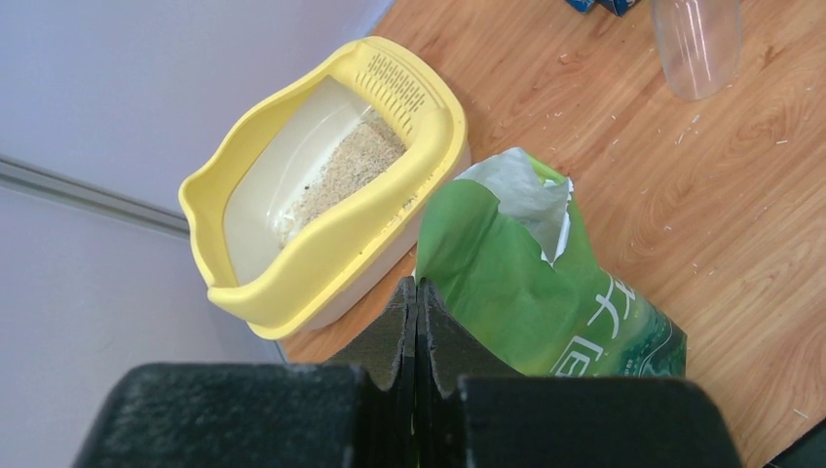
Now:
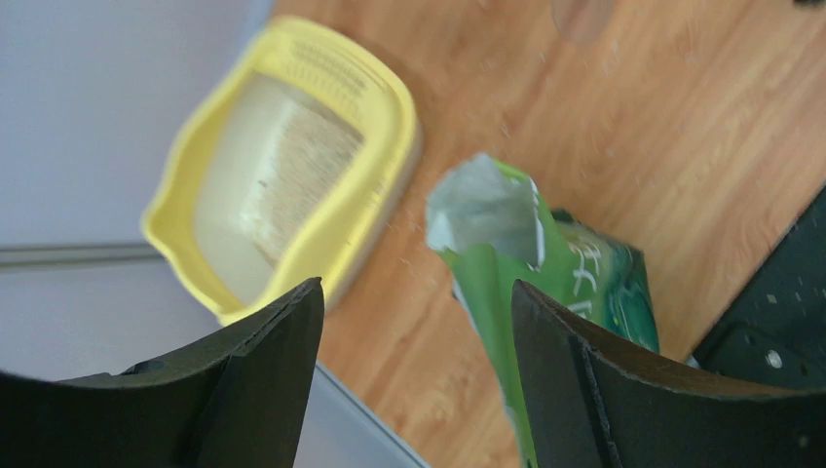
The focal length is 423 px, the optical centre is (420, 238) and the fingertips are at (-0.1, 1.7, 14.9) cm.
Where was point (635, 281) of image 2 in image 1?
[667, 364]
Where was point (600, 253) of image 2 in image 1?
[635, 297]
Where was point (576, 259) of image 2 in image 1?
[603, 282]
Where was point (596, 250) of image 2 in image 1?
[631, 292]
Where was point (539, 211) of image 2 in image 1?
[569, 205]
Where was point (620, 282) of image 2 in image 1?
[648, 353]
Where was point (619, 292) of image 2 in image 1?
[641, 366]
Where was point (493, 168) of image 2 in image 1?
[526, 165]
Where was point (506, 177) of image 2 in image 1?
[541, 178]
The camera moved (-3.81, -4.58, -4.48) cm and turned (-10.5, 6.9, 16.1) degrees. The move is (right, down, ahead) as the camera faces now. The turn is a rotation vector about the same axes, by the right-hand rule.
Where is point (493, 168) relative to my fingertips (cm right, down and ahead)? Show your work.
In image 1: (526, 165)
Lens distortion: small
Corrected for the turn = (526, 165) rotated by (10.5, -6.9, -16.1) degrees = (442, 64)
Shift in y = 64 − 168 = -104 px
Pixels from centre = 64 − 238 = -174 px
Depth = (focal length × move down − pixels from centre × move ahead) / shift = (423 × (-4.58) − (-174) × (-4.48)) / (-104) = (-1937.34 − 779.52) / (-104) = -2716.86 / (-104) = 26.1 cm
Right of the camera = (x − centre x) × depth / focal length = (493 − 420) × 26.1 / 423 = 4.5 cm
Down from the camera = (y − centre y) × depth / focal length = (168 − 238) × 26.1 / 423 = -4.3 cm
Offset = (right, down, depth) − fingertips = (4.5, -4.3, 26.1) − (-0.1, 1.7, 14.9) = (4.6, -6.0, 11.2) cm
Between the fingers? no
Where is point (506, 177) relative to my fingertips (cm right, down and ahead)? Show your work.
In image 1: (541, 178)
Lens distortion: small
Corrected for the turn = (541, 178) rotated by (10.5, -6.9, -16.1) degrees = (460, 74)
Shift in y = 74 − 177 = -103 px
Pixels from centre = 74 − 238 = -164 px
Depth = (focal length × move down − pixels from centre × move ahead) / shift = (423 × (-4.58) − (-164) × (-4.48)) / (-103) = (-1937.34 − 734.72) / (-103) = -2672.06 / (-103) = 25.9 cm
Right of the camera = (x − centre x) × depth / focal length = (506 − 420) × 25.9 / 423 = 5.3 cm
Down from the camera = (y − centre y) × depth / focal length = (177 − 238) × 25.9 / 423 = -3.7 cm
Offset = (right, down, depth) − fingertips = (5.3, -3.7, 25.9) − (-0.1, 1.7, 14.9) = (5.4, -5.4, 11.0) cm
Between the fingers? no
